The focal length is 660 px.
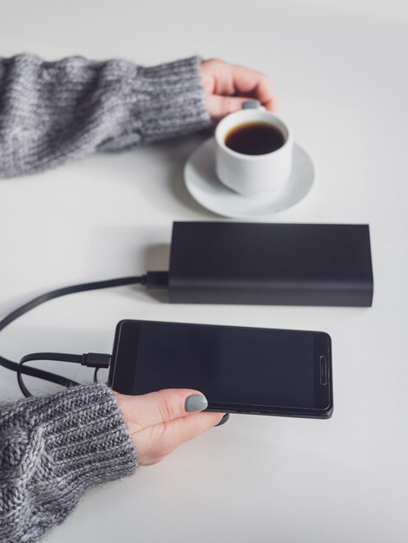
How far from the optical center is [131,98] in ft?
2.49

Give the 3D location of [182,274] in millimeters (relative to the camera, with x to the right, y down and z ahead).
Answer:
(-21, 3, 653)

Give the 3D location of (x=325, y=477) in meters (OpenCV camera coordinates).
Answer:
(0.10, 0.18, 0.56)

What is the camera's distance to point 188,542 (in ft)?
1.73

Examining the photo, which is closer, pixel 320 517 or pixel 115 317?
pixel 320 517

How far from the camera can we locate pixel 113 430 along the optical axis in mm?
530

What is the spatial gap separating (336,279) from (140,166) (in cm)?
28

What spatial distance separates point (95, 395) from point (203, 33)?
55cm

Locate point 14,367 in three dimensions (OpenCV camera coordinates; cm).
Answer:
(-18, 9, 61)

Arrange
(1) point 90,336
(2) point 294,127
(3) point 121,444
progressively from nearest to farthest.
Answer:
(3) point 121,444, (1) point 90,336, (2) point 294,127

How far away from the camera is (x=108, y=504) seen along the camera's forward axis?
0.55 m

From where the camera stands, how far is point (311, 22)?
34.9 inches

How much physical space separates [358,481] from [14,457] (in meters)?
0.28

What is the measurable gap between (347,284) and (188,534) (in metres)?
0.28

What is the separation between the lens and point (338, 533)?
53cm

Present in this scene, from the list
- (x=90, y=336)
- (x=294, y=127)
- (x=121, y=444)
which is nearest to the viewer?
(x=121, y=444)

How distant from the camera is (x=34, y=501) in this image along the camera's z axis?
53 cm

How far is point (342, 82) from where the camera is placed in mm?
833

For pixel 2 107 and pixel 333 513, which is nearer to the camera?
pixel 333 513

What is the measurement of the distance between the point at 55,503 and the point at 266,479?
0.58ft

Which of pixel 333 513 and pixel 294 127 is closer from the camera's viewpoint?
pixel 333 513

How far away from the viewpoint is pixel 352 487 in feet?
1.81

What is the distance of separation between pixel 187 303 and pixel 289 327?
106mm
